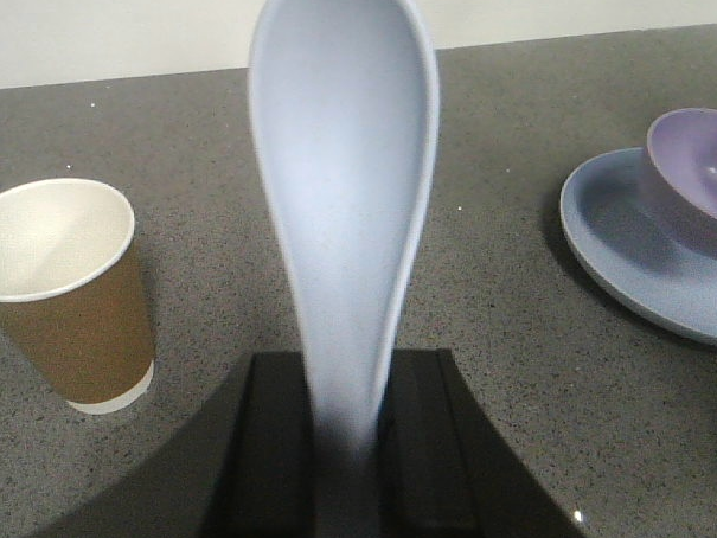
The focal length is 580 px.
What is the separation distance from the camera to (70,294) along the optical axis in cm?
27.6

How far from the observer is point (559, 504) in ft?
1.149

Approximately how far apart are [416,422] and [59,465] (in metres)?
0.325

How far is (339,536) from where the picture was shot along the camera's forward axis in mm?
109

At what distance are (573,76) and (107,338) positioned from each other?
605 mm

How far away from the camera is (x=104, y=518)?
6.7cm

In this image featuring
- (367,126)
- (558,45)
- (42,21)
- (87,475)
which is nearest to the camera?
(367,126)

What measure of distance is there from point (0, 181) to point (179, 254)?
195mm

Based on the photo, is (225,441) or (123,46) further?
(123,46)

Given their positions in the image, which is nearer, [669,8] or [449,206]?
[449,206]

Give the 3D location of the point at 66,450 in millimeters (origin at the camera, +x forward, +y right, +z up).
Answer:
(353, -173, -108)

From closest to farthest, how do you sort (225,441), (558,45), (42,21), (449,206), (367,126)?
1. (225,441)
2. (367,126)
3. (449,206)
4. (42,21)
5. (558,45)

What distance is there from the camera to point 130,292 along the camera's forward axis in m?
0.315

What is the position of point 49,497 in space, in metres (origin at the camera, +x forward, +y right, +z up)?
(0.334, -0.174, -0.128)

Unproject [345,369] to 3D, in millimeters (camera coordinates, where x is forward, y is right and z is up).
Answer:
(106, -2, -18)

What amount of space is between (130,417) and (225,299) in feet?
0.352

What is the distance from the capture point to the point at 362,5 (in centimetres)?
11.1

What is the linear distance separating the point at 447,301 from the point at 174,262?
0.704ft

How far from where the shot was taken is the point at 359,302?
111 mm

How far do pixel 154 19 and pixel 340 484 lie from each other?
24.97 inches

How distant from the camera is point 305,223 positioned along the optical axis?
118 millimetres

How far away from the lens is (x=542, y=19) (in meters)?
0.746
